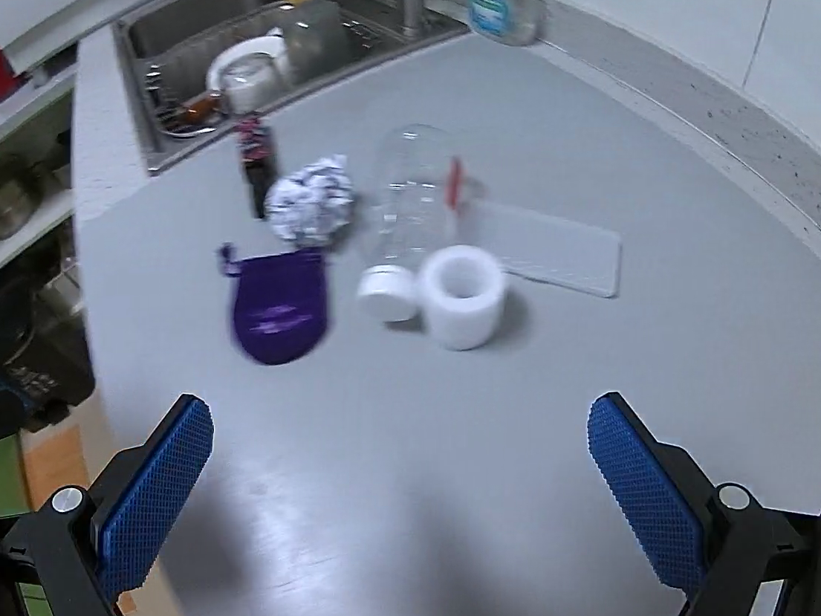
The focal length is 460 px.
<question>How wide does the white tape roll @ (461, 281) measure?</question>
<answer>about 4.3 centimetres</answer>
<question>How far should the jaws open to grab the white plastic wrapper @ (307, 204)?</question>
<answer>about 6.0 centimetres</answer>
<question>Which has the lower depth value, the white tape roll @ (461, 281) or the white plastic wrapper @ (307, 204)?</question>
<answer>the white tape roll</answer>
